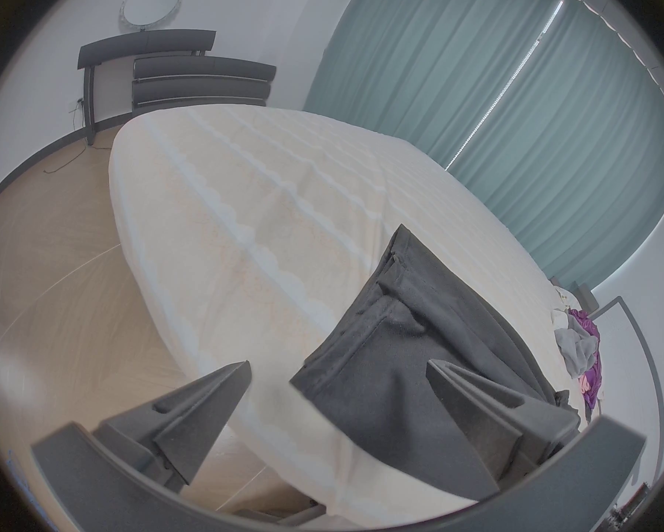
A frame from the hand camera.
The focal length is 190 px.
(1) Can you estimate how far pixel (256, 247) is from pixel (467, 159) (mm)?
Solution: 1708
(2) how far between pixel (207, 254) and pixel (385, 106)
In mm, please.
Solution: 2003
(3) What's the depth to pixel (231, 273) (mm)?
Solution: 119
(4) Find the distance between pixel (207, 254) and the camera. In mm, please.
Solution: 119
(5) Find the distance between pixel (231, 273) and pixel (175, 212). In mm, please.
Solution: 78
